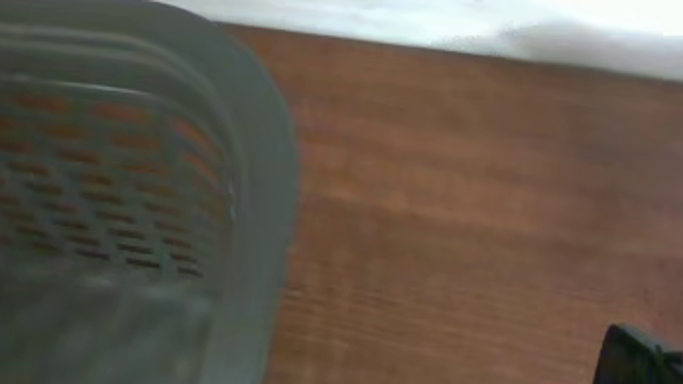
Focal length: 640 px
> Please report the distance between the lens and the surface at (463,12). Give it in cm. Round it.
51cm
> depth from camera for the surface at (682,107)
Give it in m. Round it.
0.53m
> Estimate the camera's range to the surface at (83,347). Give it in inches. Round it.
16in
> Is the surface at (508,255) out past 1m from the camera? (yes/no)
no
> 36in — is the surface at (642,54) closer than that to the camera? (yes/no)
yes
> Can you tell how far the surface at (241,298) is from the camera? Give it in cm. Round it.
18cm
